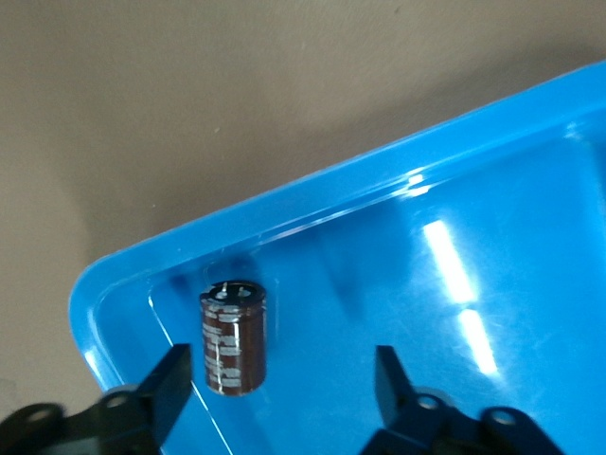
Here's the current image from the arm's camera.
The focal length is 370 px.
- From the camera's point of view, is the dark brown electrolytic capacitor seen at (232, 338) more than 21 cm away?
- No
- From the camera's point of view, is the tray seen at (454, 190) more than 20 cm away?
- No
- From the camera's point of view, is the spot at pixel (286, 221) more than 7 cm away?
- Yes
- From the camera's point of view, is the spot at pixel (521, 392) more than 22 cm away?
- No
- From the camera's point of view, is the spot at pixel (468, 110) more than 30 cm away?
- No
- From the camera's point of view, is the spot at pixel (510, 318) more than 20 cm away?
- No
